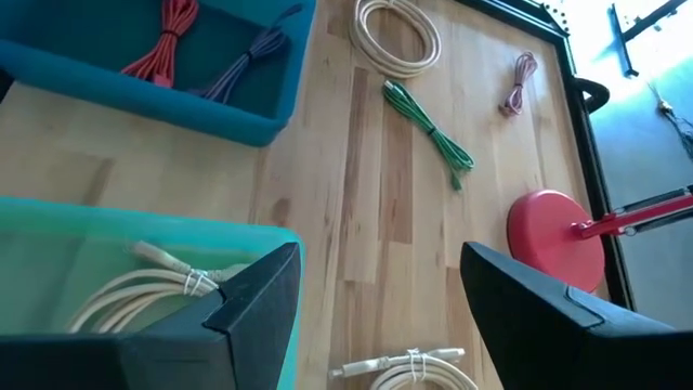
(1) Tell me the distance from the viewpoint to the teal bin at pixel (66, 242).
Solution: 280 mm
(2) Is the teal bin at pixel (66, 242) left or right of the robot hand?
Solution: left
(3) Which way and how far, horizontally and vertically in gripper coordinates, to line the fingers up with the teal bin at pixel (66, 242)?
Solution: left by 243 mm; down by 77 mm
